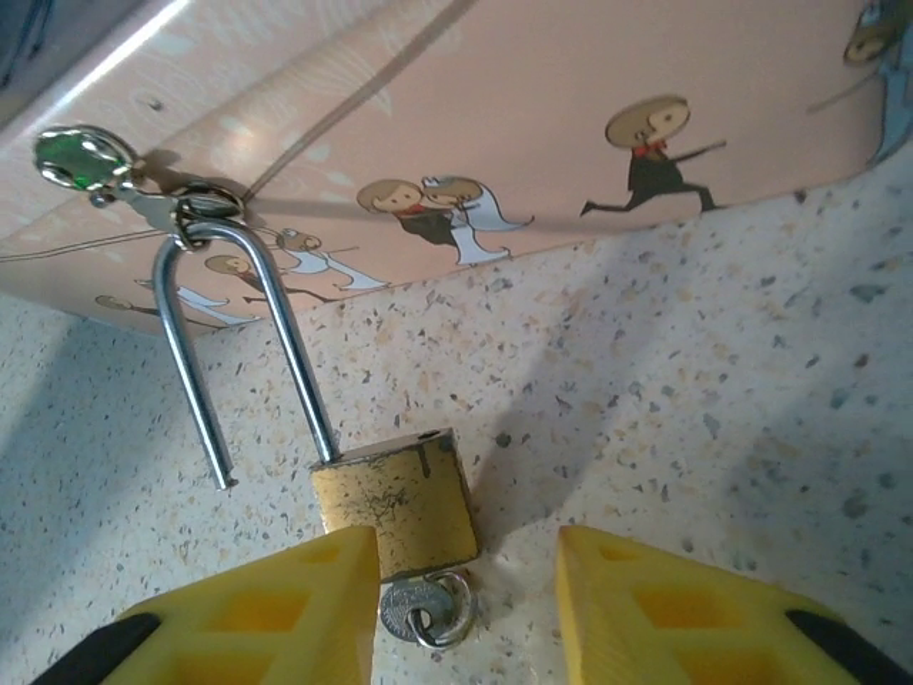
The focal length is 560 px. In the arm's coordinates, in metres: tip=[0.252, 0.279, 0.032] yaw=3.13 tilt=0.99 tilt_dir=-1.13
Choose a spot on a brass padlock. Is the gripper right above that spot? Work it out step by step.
Brass padlock: at (397, 500)
Spot straight below the gripper: (528, 558)
Error right in the image ~ -0.016 m
Error up in the image ~ 0.011 m
Image right, in the arm's axes = (cos(yaw), sin(yaw)) = (cos(3.13), sin(3.13)) = (-1.000, 0.012)
Image up, in the arm's axes = (-sin(yaw), cos(yaw)) = (-0.012, -1.000)
Move = error right * image right + error up * image up = -0.016 * (-1.000, 0.012) + 0.011 * (-0.012, -1.000) = (0.016, -0.011) m
Goal = tip + move = (0.252, 0.279) + (0.016, -0.011) = (0.268, 0.268) m
Length of the move = sqrt(0.016**2 + (-0.011)**2) = 0.019 m
Lined up (within 0.02 m)? 0.019 < 0.02, so yes
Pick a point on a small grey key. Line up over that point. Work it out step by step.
Small grey key: at (430, 611)
Spot straight below the gripper: (528, 558)
Error right in the image ~ -0.020 m
Error up in the image ~ -0.009 m
Image right, in the arm's axes = (cos(yaw), sin(yaw)) = (cos(3.13), sin(3.13)) = (-1.000, 0.012)
Image up, in the arm's axes = (-sin(yaw), cos(yaw)) = (-0.012, -1.000)
Move = error right * image right + error up * image up = -0.020 * (-1.000, 0.012) + (-0.009) * (-0.012, -1.000) = (0.020, 0.009) m
Goal = tip + move = (0.252, 0.279) + (0.020, 0.009) = (0.272, 0.288) m
Length of the move = sqrt(0.020**2 + 0.009**2) = 0.022 m
Already lined up (within 0.02 m)? 0.022 >= 0.02, so no
